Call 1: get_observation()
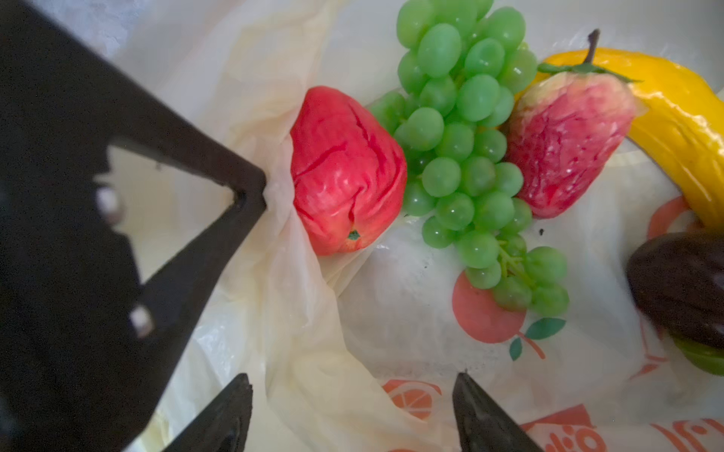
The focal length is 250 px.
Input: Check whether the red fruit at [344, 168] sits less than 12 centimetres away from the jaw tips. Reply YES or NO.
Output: YES.
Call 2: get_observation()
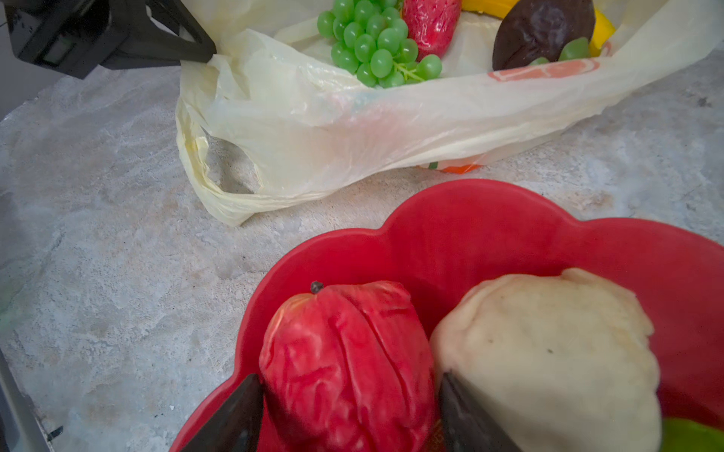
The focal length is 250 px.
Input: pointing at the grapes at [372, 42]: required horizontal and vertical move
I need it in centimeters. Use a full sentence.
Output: Depth aside, aligning with the grapes at [372, 42] needs a move of 2.3 centimetres right and 13.2 centimetres up.
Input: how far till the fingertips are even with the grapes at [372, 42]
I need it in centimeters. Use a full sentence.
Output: To be level with the grapes at [372, 42], the gripper must still advance 19.8 centimetres.
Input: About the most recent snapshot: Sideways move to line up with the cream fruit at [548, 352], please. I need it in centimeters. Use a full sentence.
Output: For the fingers to line up with the cream fruit at [548, 352], the hand should shift 6.5 centimetres right.
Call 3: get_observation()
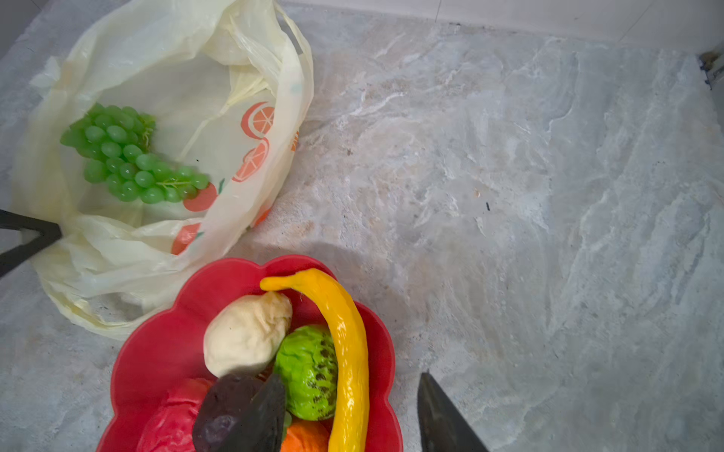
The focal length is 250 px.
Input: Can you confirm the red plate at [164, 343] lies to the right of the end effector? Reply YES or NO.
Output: NO.
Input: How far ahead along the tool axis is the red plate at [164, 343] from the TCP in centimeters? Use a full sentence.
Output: Moving straight along its axis, the tool tip reaches the level of the red plate at [164, 343] after 11.7 centimetres.
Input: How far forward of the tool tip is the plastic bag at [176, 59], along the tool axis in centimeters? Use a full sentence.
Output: Looking down the gripper's axis, the fingertips are behind the plastic bag at [176, 59] by 26.5 centimetres.
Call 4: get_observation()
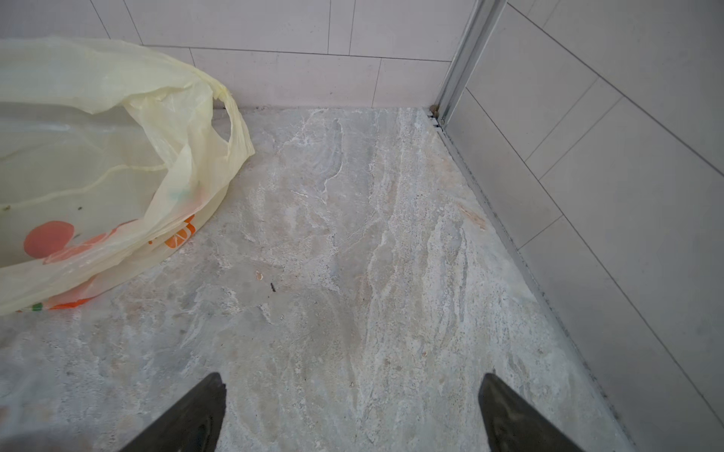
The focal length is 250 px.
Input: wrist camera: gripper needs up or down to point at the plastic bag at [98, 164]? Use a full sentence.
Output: In the wrist camera image, pointing straight at the plastic bag at [98, 164] requires the gripper to move up.
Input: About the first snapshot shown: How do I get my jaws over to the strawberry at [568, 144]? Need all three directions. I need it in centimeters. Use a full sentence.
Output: The three-part move needed to put the fingertips on the strawberry at [568, 144] is 10.9 centimetres right, 7.2 centimetres up and 6.9 centimetres forward.
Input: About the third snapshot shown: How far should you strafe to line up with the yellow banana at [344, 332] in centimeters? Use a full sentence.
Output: Measured left/right from the fingertips, the yellow banana at [344, 332] sits 0.2 centimetres left.
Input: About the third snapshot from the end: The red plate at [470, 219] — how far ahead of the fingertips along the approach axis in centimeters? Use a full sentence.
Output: For the fingertips to be even with the red plate at [470, 219], the arm must advance 5.9 centimetres.
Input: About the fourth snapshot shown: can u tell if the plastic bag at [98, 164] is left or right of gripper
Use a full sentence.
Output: The side of the gripper that the plastic bag at [98, 164] is on is the left.
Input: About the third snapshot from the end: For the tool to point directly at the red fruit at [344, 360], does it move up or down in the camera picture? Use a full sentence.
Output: To aim directly at the red fruit at [344, 360], the end effector must shift, in its own camera frame, up.
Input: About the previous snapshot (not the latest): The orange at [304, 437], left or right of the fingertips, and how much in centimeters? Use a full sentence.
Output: Measured left/right from the fingertips, the orange at [304, 437] sits 3.4 centimetres left.
